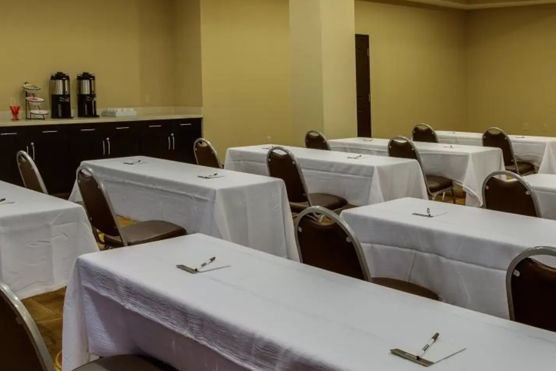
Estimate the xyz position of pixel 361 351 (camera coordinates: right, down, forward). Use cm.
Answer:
(22, 43, 176)

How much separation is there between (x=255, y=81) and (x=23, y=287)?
7.42 metres

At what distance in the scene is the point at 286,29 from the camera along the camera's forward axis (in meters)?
11.0

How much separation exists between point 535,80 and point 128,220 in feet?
32.6

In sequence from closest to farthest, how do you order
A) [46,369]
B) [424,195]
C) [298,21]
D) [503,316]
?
[46,369], [503,316], [424,195], [298,21]

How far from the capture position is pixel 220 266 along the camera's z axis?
102 inches

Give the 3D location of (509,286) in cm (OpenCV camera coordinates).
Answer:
(83, 36, 234)

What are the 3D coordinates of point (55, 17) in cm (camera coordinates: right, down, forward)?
(-298, -229, 939)

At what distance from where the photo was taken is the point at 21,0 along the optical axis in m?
9.09

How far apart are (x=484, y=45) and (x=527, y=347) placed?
1387 centimetres

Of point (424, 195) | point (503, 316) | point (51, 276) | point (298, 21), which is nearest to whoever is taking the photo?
point (503, 316)

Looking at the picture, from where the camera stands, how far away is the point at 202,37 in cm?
996

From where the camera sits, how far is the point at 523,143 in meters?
7.48

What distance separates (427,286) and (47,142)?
21.9 feet

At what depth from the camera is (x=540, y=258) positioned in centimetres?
298

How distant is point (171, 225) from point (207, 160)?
2064 mm

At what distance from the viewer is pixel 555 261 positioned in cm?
285

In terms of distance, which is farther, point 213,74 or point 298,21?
point 213,74

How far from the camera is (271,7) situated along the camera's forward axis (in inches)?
426

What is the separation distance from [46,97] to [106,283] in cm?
746

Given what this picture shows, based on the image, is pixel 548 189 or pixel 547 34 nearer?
pixel 548 189

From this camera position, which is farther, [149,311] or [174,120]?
[174,120]

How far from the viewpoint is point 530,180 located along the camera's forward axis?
4.68 meters
